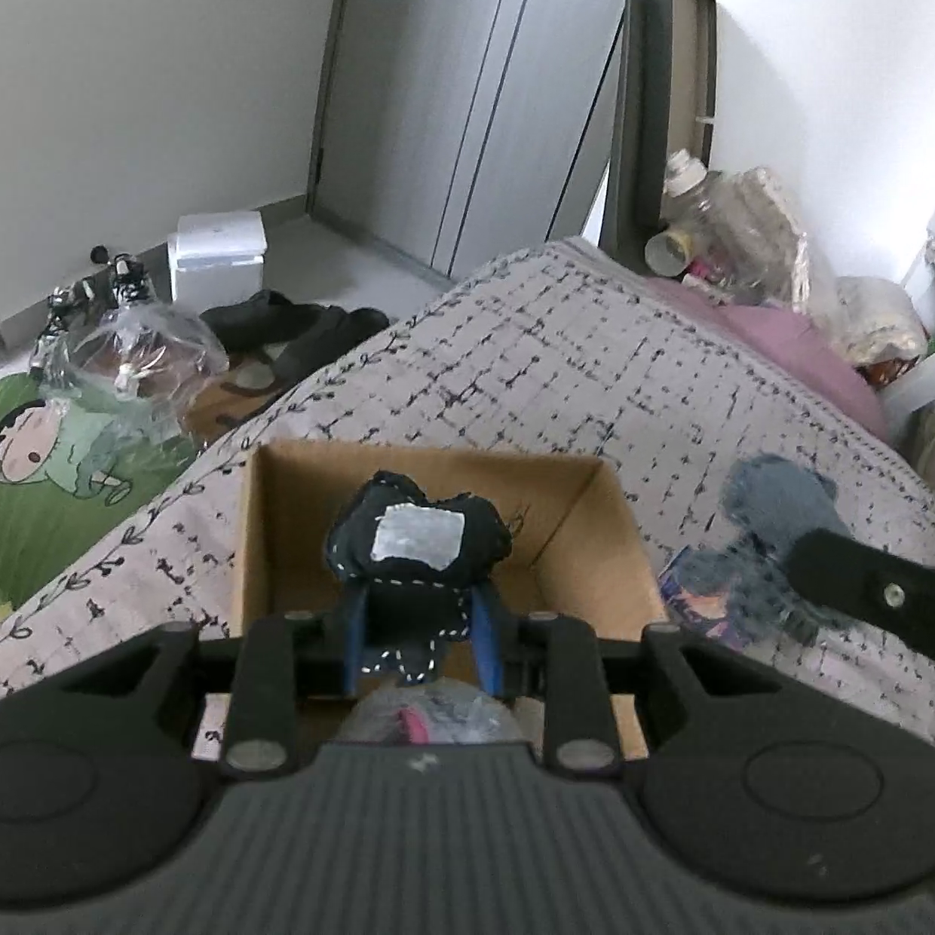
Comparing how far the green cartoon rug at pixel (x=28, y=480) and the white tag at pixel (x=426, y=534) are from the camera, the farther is the green cartoon rug.
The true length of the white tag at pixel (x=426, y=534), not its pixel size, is 24 millimetres.
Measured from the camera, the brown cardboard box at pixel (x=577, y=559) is 259 millimetres away.
